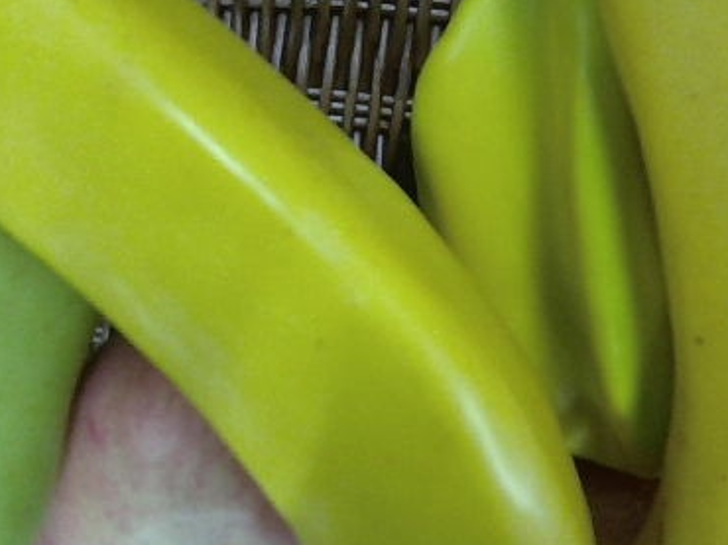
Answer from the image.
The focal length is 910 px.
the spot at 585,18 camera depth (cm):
14.4
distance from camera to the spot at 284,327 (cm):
11.6
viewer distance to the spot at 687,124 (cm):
12.7
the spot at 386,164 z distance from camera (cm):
20.8
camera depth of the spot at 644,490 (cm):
16.8
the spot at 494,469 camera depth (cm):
11.6
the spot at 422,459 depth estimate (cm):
11.7
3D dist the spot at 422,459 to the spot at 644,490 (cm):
6.9
